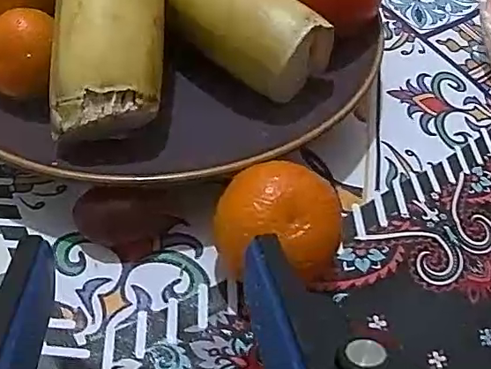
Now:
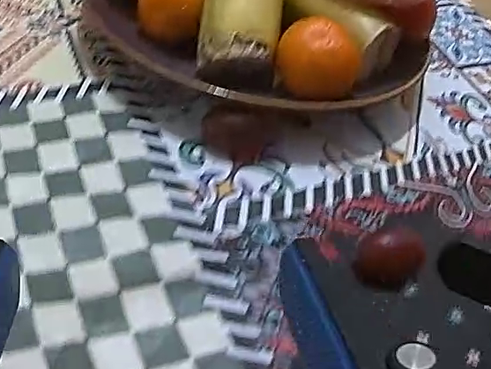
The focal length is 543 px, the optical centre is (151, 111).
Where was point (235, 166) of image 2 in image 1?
[126, 266]
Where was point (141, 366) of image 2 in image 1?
out of view
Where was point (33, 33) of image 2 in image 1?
out of view
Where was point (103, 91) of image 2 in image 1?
out of view
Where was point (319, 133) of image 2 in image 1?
hidden
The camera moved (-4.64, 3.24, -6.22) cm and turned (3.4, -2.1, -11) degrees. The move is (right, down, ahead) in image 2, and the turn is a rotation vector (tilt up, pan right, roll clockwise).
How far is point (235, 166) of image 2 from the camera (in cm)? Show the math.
Same point in image 1: (126, 266)
Lens distortion: small
With the camera's turn undone = (126, 266) rotated by (-3.4, 2.1, 11) degrees = (113, 295)
Shift in y = 295 - 166 = 129 px
Pixels from centre = 295 - 111 = 184 px
Depth = (focal length × move down - pixels from centre × move ahead) / shift = (543 × 3.24 - 184 × (-6.22)) / 129 = (1759.32 - (-1144.48)) / 129 = 2903.8 / 129 = 22.5 cm
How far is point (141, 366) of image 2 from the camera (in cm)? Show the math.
Same point in image 1: out of view, so can't triangulate
Estimated depth ≈ 15.5 cm
